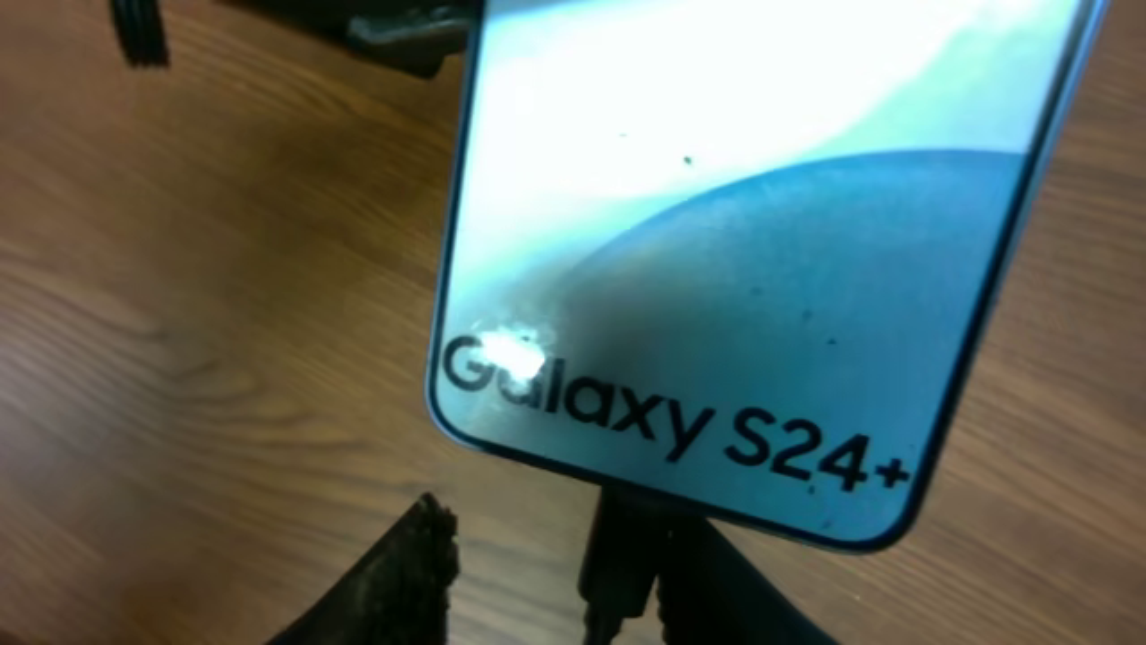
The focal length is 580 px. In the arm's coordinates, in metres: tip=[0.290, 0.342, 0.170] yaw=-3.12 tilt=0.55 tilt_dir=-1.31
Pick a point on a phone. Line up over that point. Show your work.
Phone: at (749, 169)
Spot straight below the gripper: (624, 437)
Error right in the picture ≈ 0.026 m
Error up in the picture ≈ 0.050 m
Picture right, in the arm's axes = (cos(yaw), sin(yaw)) = (cos(-3.12), sin(-3.12)) = (-1.000, -0.022)
Picture up, in the arm's axes = (-sin(yaw), cos(yaw)) = (0.022, -1.000)
Move = error right × picture right + error up × picture up = 0.026 × (-1.000, -0.022) + 0.050 × (0.022, -1.000) = (-0.025, -0.051) m
Target = tip + move = (0.290, 0.342) + (-0.025, -0.051) = (0.265, 0.291) m
Length of the move = √((-0.025)² + (-0.051)²) = 0.057 m
Lined up already (within 0.02 m)? 0.057 ≥ 0.02, so no
